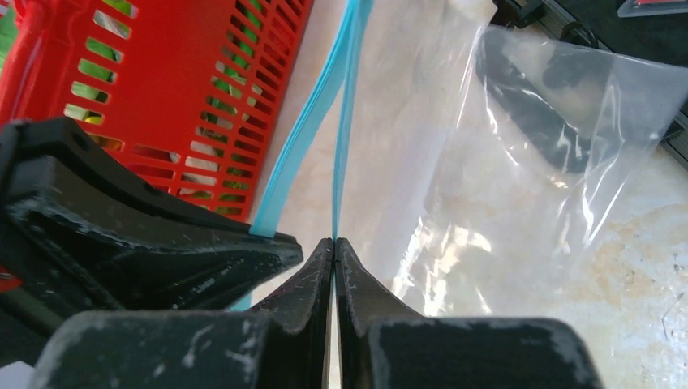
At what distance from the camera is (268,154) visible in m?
0.415

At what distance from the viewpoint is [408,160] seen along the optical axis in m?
0.328

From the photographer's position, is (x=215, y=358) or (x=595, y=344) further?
(x=595, y=344)

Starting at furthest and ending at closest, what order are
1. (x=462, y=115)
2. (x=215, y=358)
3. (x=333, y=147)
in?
1. (x=333, y=147)
2. (x=462, y=115)
3. (x=215, y=358)

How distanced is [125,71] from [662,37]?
355mm

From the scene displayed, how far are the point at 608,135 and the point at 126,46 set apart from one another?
35.2 centimetres

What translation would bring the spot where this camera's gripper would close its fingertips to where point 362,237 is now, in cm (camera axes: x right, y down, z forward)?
(2.1, 1.9, 18.9)

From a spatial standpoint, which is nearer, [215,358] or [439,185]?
[215,358]

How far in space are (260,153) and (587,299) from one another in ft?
1.085

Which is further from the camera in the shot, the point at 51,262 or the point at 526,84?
the point at 526,84

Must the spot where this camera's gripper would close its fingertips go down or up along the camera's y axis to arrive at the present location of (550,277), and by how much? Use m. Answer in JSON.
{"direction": "down", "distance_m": 0.039}

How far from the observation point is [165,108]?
28.6cm

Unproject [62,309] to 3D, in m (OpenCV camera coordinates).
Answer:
(-0.088, 0.035, 0.109)

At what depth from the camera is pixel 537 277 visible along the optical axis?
26.0 cm

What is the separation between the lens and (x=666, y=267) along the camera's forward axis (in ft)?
0.738

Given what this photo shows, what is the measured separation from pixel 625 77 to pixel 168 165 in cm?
35.5

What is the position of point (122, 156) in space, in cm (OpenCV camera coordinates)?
(-16.9, -3.1, 26.5)

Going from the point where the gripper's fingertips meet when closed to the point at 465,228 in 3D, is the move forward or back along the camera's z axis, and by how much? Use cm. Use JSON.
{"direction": "forward", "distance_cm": 14.3}

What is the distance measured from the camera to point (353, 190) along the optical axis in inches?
13.84

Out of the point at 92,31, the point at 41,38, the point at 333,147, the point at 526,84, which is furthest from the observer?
the point at 333,147

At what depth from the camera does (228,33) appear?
1.067ft

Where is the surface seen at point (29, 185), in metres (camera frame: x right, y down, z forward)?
(-0.088, -0.003, 0.097)

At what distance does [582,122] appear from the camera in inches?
10.20

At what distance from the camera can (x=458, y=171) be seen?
30.3cm

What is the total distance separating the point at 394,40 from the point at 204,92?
19.5 centimetres

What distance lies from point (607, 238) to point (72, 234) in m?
0.302

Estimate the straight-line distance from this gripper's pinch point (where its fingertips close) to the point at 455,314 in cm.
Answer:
18.1
